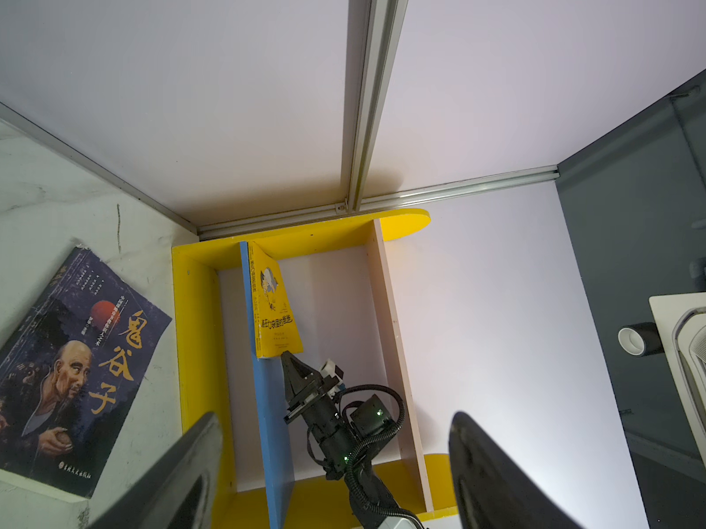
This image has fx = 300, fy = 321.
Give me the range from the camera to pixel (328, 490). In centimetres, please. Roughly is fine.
About 64 centimeters.
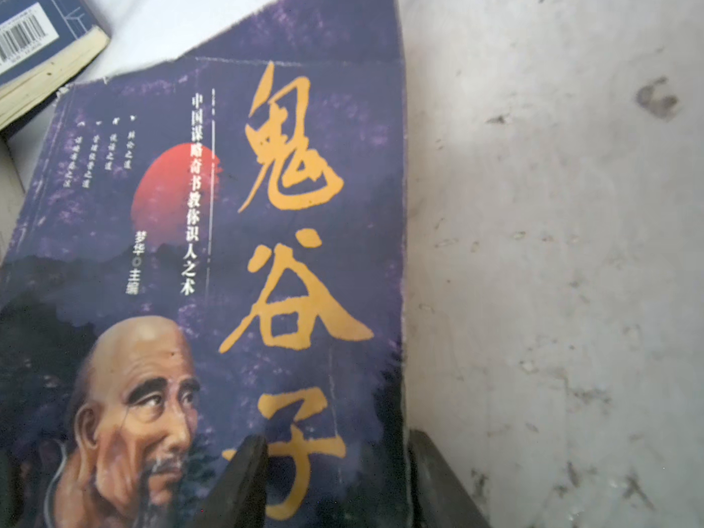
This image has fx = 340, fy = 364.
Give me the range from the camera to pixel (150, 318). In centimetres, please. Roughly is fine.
About 11 centimeters.
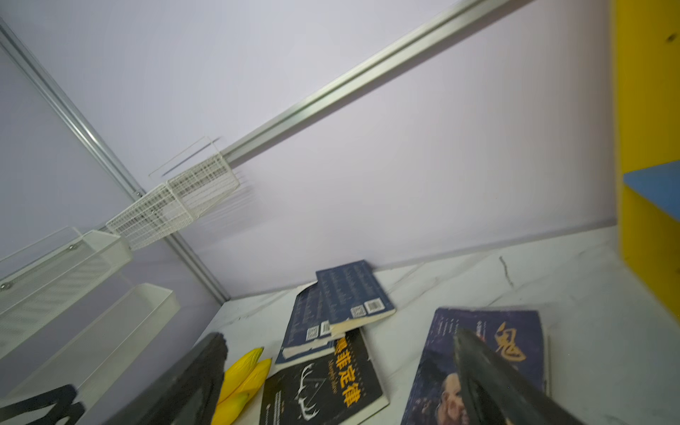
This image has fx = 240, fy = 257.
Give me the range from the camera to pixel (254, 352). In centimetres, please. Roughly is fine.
About 46 centimeters.
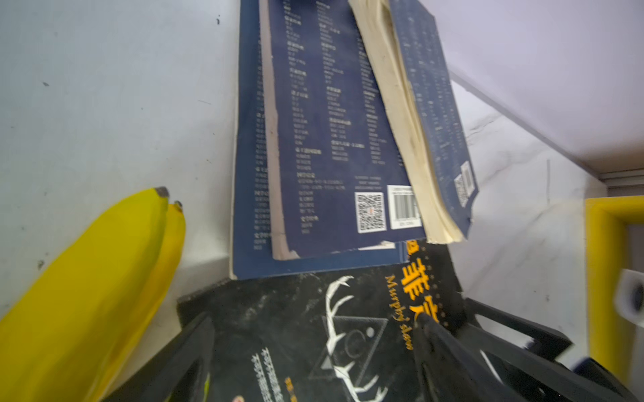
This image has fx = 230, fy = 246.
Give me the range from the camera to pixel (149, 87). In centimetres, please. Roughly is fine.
About 13 centimeters.
